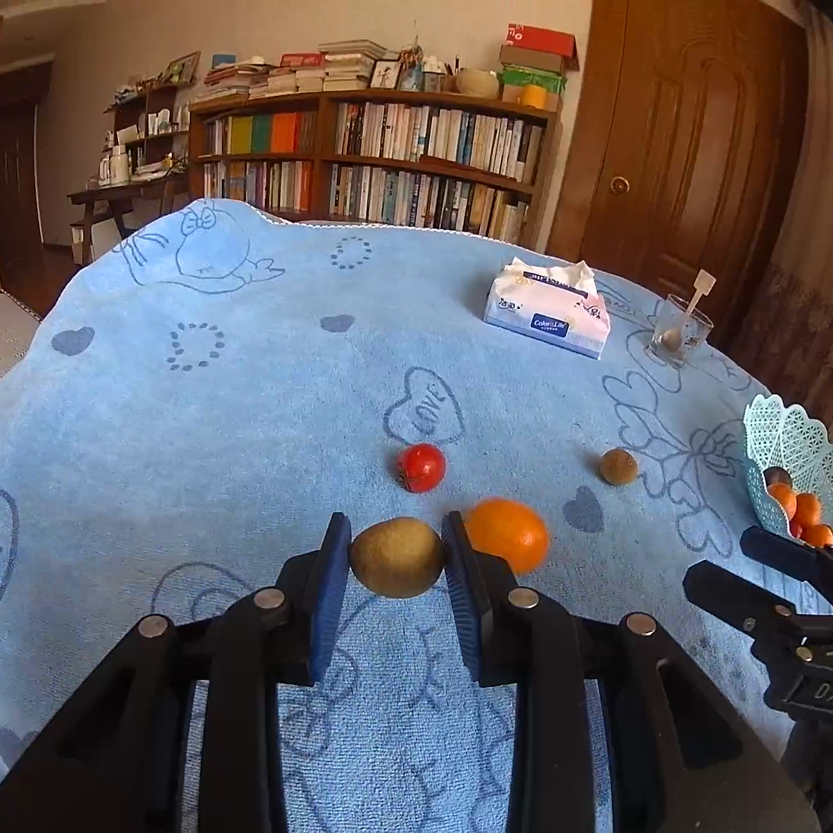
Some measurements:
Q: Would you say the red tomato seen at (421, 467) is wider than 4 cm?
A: No.
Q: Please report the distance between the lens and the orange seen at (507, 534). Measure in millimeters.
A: Around 175 mm.
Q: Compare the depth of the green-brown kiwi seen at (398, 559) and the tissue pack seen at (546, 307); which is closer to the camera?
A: The green-brown kiwi.
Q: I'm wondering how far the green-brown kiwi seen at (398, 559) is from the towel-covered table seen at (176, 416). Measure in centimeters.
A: Around 19.3 cm.
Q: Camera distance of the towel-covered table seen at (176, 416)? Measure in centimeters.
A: Around 22.8 cm.
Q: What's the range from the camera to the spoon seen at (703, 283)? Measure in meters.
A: Around 0.385 m.
